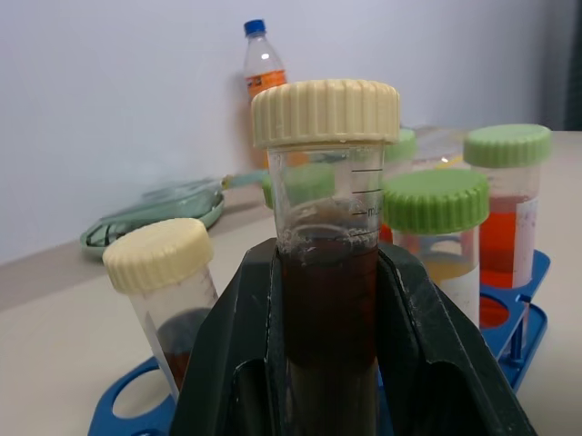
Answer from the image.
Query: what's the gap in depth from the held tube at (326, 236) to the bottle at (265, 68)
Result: Approximately 450 mm.
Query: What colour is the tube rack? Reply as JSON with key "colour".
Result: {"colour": "blue"}
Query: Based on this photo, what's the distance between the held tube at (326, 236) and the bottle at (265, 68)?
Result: Approximately 505 mm.
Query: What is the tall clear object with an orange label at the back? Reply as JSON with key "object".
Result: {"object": "plastic bottle"}
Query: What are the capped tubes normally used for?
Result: Holding liquid samples
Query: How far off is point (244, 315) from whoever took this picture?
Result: Approximately 64 mm.
